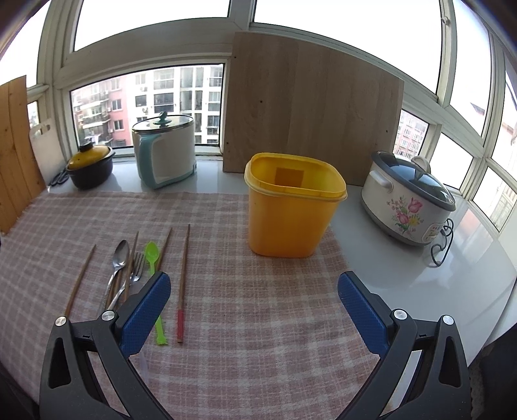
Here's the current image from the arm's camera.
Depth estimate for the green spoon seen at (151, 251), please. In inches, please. ~11.7 inches
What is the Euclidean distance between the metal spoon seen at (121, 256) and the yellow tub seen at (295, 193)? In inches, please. ~11.4 inches
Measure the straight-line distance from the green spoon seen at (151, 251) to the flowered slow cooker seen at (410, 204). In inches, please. ~20.0 inches
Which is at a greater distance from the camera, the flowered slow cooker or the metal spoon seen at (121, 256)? The flowered slow cooker
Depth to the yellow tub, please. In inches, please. ~9.4 inches
